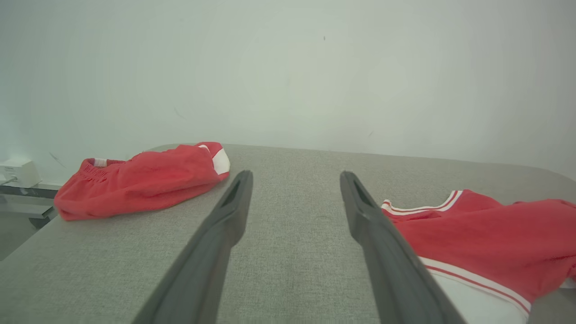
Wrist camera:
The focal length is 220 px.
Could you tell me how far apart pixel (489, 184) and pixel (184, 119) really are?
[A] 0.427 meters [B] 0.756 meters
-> [B] 0.756 meters
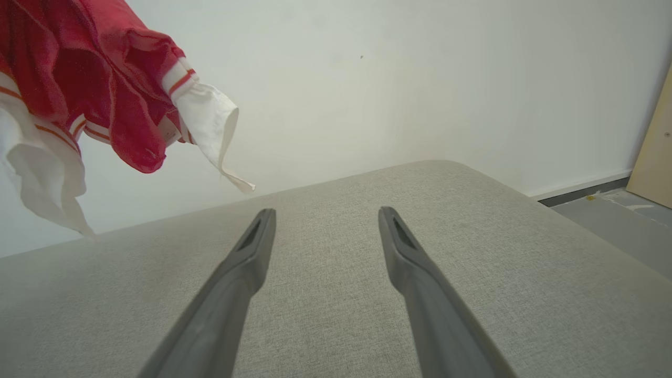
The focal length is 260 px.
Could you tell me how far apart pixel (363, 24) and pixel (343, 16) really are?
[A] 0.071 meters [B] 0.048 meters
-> [B] 0.048 meters
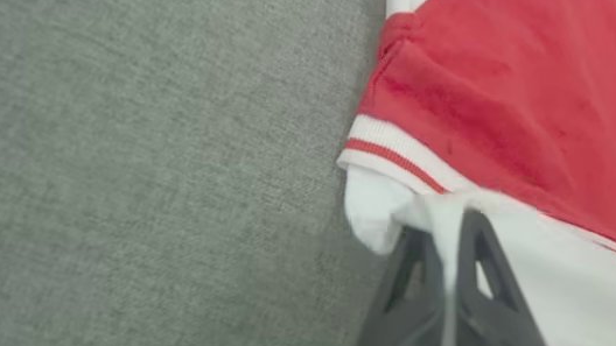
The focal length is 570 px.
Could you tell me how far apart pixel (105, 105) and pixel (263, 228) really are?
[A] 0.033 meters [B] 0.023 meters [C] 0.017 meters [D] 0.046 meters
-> [D] 0.046 meters
